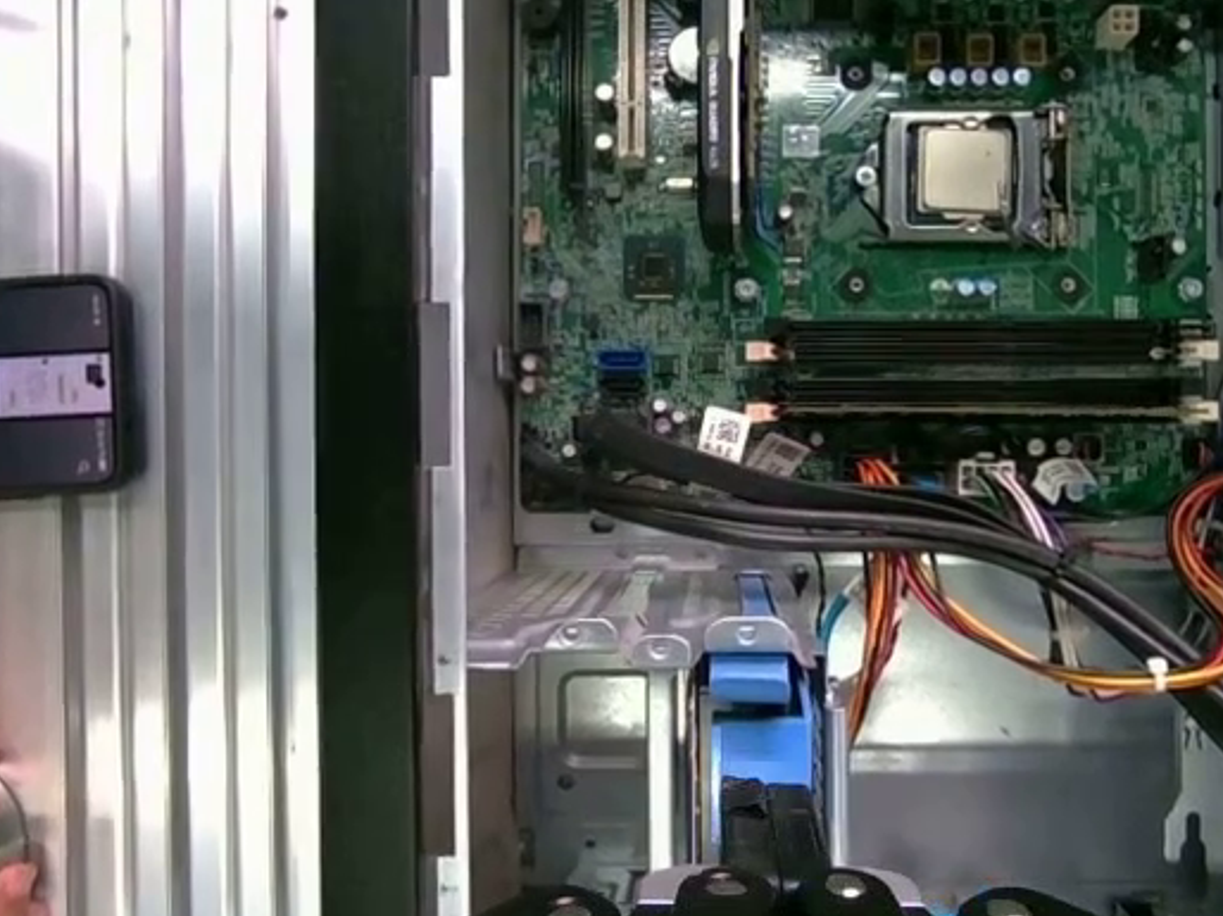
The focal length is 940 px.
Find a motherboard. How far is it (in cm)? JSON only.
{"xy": [862, 182], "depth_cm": 33.0}
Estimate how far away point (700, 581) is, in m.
0.288
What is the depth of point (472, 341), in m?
0.290
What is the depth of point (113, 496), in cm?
35.1
